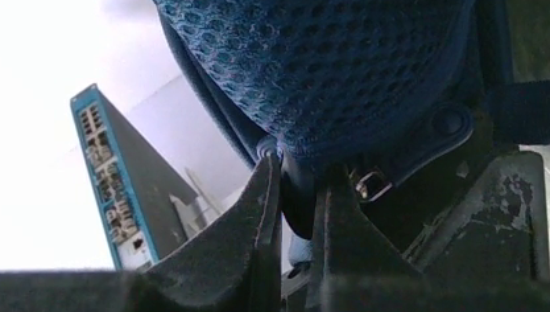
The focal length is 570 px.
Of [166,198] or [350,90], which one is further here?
[166,198]

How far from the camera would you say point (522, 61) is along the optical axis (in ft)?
0.956

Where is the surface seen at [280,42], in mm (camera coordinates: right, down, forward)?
(1, -22, 110)

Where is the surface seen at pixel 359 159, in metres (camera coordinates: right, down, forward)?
(0.021, 0.001, 0.139)

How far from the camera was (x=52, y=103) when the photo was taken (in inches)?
35.89

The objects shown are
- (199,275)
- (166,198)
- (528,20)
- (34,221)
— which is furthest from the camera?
(34,221)

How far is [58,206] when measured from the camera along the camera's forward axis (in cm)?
103.7

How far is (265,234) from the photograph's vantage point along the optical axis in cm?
9.4

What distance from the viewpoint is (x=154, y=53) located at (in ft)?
3.108

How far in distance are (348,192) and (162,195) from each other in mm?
640

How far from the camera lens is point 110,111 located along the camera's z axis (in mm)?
771

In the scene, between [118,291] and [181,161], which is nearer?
[118,291]

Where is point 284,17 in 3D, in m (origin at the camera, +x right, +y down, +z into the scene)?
(0.002, -0.026, 0.107)

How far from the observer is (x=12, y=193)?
1.064 meters

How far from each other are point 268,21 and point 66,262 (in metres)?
0.971

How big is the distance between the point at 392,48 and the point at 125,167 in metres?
0.584

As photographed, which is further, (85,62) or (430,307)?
(85,62)

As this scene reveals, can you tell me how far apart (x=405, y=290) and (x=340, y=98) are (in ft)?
0.307

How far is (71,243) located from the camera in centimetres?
100.4

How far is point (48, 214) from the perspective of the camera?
1.039 metres

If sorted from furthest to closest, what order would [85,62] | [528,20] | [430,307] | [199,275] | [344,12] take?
[85,62]
[528,20]
[344,12]
[199,275]
[430,307]

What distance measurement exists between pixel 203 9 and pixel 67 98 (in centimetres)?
87.0

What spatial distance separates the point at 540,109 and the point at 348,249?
13.3cm
